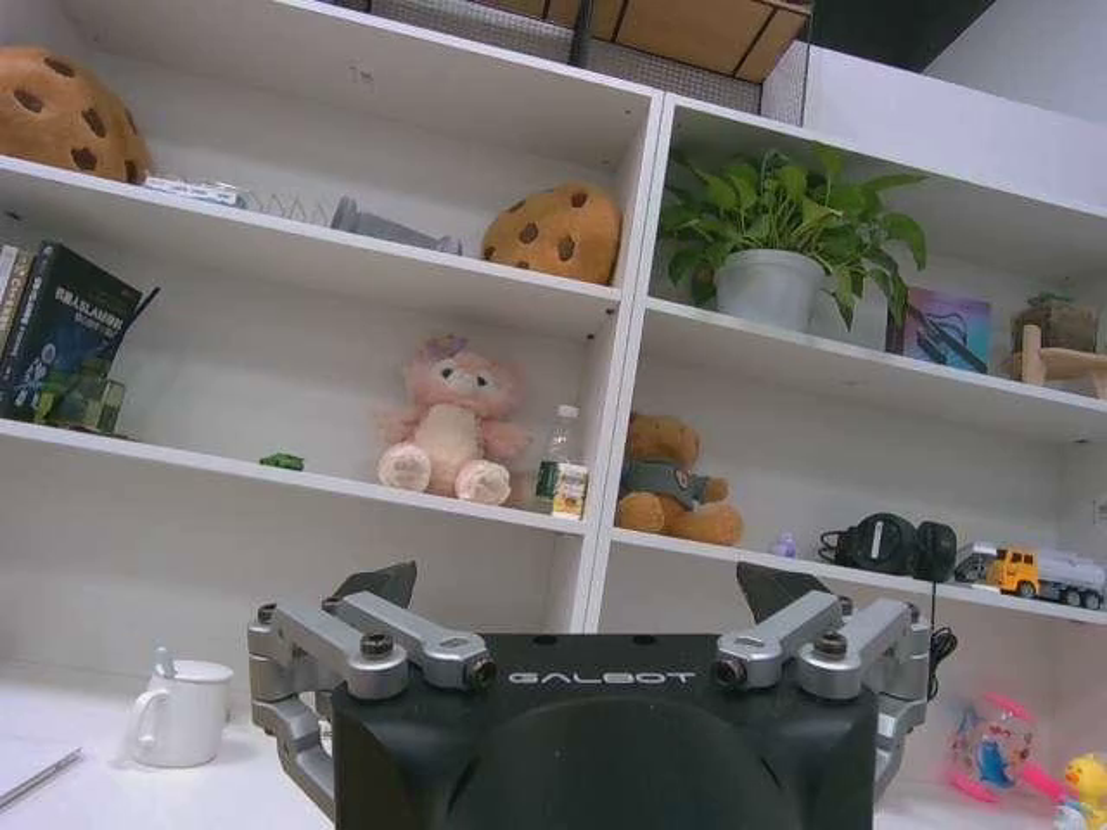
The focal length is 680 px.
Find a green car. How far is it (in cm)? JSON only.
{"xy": [281, 460], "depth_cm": 95.5}
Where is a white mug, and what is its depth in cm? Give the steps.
Pixel: (179, 709)
Edge pixels: (136, 702), (225, 724)
Size in the image = sqrt((225 - 136)^2 + (724 - 702)^2) = 92 px
Physical size ≈ 10.1 cm
Depth = focal length * physical size / size in the image = 680 * 10.1 / 92 = 74.7 cm
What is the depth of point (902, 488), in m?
1.303
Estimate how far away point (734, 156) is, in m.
1.163
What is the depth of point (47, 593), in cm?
103.7
